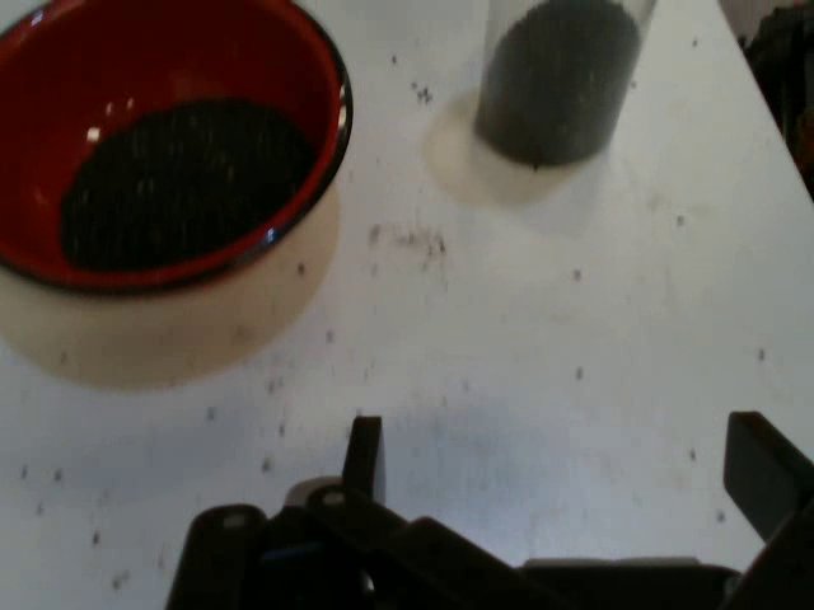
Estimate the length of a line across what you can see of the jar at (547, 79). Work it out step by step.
Real size ≈ 6.3 cm
Edge pixels: (484, 72), (627, 88)
Size in the image = √((627 − 484)² + (88 − 72)²) = 144 px
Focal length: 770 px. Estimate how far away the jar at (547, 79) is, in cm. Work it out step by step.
Distance from the camera = focal length × real size ÷ size in the image = 770 × 6.3 ÷ 144 = 33.7 cm
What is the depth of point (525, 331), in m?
0.32
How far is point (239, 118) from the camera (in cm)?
36.6
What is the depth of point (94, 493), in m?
0.29
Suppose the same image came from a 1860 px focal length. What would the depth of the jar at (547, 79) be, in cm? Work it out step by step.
Distance from the camera = focal length × real size ÷ size in the image = 1860 × 6.3 ÷ 144 = 81.4 cm
